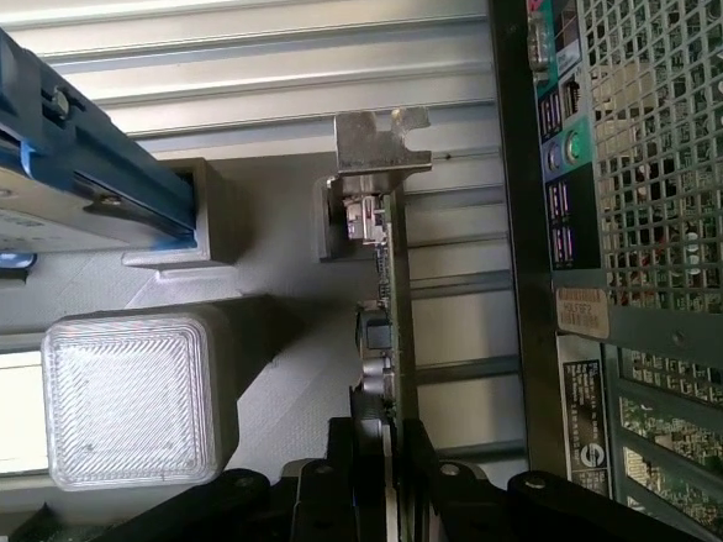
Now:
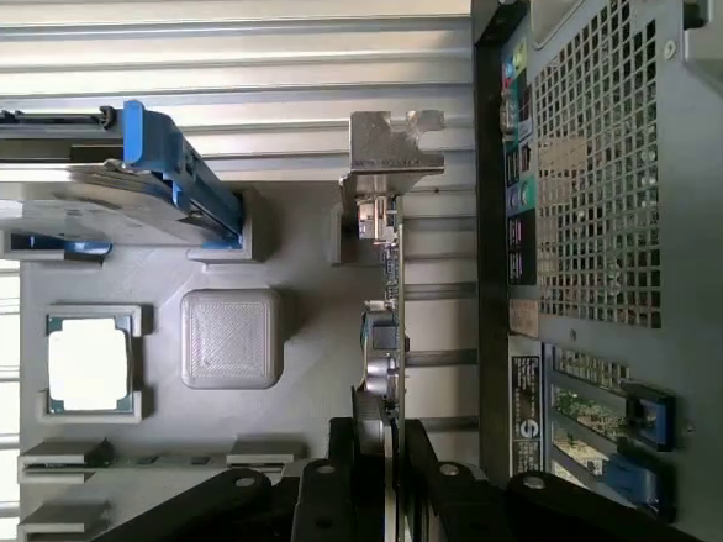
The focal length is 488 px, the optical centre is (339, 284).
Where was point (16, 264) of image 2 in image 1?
out of view
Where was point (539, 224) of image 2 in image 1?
[599, 183]
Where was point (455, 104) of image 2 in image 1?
[466, 44]
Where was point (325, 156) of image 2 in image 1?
[305, 122]
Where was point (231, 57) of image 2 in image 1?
[175, 4]
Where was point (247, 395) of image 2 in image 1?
hidden
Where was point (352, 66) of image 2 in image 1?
[330, 4]
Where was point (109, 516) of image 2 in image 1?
out of view
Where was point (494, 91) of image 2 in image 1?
[516, 21]
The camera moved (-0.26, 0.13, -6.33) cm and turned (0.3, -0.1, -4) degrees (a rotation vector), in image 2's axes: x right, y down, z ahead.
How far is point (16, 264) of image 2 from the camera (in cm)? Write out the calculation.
Same point in image 1: out of view, so can't triangulate
Estimated depth ≈ 28.5 cm
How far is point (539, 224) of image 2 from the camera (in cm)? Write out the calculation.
Same point in image 1: (599, 183)
Lens distortion: small
Without the rotation = (599, 183) rotated by (-0.3, 0.1, 4) degrees = (606, 204)
Shift in x = 606 − 539 = 67 px
Pixels from centre = 606 − 339 = 267 px
Depth = (focal length × move right − pixels from centre × move ahead) ÷ shift = (488 × (-0.26) − 267 × (-6.33)) ÷ 67 = (-126.88 − (-1690.11)) ÷ 67 = 1563.23 ÷ 67 = 23.3 cm
